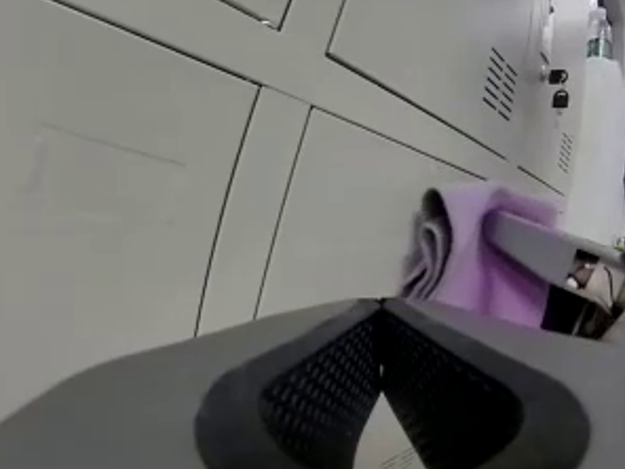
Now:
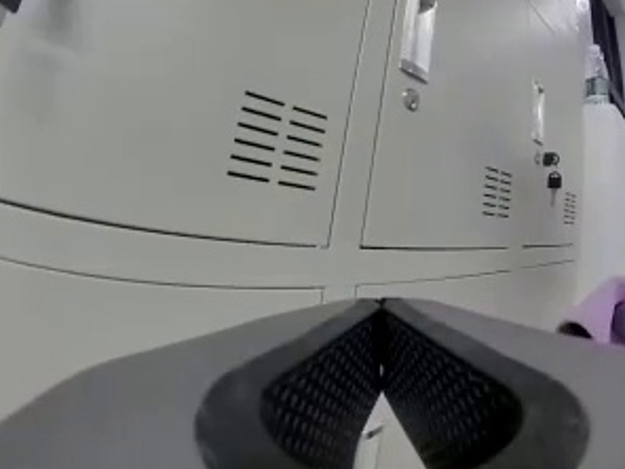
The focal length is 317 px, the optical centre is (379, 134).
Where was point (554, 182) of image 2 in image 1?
[560, 101]
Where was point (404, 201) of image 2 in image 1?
[392, 25]
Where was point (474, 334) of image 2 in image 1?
on the gripper
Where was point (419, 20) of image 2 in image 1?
out of view
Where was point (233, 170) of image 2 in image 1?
out of view
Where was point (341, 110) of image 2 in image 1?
out of view
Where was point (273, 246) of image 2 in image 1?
out of view
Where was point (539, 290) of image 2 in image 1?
hidden
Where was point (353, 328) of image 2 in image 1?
on the gripper
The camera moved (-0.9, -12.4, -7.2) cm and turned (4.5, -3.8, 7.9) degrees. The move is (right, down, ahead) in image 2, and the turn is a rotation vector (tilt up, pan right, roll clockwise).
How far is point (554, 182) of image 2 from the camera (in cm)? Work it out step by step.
Match in image 1: (560, 101)
Lens distortion: too large to triangulate
Depth ≈ 45.2 cm
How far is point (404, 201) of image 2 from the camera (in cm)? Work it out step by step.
Match in image 1: (392, 25)
Lens distortion: small
With the camera's turn undone = (392, 25) rotated by (-4.5, 3.8, -7.9) degrees = (399, 50)
Shift in y = 50 - 201 = -151 px
Pixels from centre = 50 - 134 = -84 px
Depth = (focal length · move down - pixels from centre · move ahead) / shift = (317 · (-12.4) - (-84) · (-7.2)) / (-151) = (-3930.8 - 604.8) / (-151) = -4535.6 / (-151) = 30.0 cm
